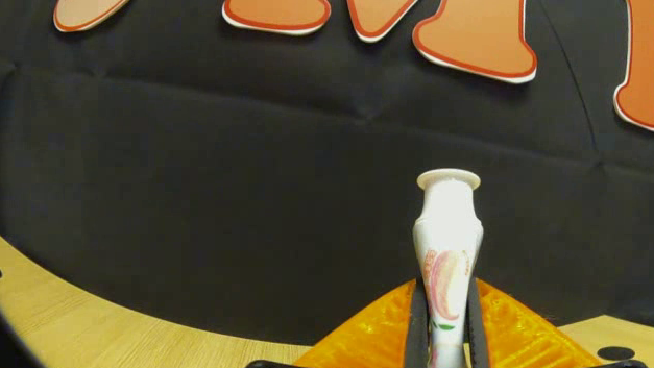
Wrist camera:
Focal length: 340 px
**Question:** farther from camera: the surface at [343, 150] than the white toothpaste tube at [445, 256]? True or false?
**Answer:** true

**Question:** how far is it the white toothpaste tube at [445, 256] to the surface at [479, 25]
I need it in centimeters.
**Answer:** Roughly 36.6 centimeters.

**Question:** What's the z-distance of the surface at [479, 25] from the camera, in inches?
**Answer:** Close to 13.4 inches.

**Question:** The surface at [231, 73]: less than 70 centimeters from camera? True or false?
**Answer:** true

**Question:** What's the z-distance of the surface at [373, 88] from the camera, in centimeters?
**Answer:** 35.0 centimeters from the camera.

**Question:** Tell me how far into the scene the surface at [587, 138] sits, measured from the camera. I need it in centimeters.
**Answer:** That's 36.3 centimeters.

